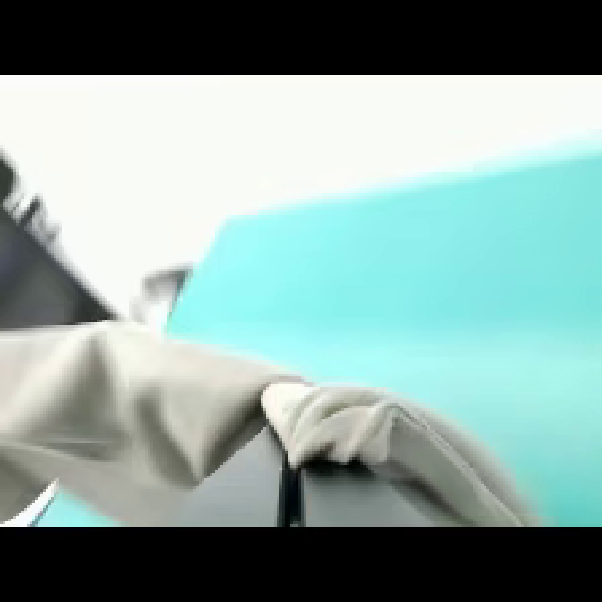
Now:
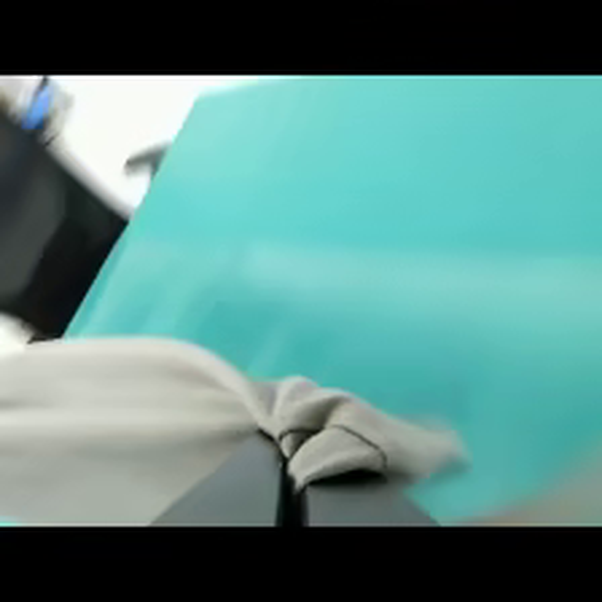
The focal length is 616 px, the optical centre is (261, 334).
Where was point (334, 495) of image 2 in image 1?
on the gripper
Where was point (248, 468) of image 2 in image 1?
on the gripper
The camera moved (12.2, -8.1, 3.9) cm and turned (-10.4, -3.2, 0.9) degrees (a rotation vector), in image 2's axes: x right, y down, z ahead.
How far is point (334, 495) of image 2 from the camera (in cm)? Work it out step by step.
In image 1: it moves with the camera, so can't triangulate
Depth by eye ≈ 11.4 cm
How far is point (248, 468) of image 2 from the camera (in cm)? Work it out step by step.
In image 1: it moves with the camera, so can't triangulate
Depth by eye ≈ 12.7 cm
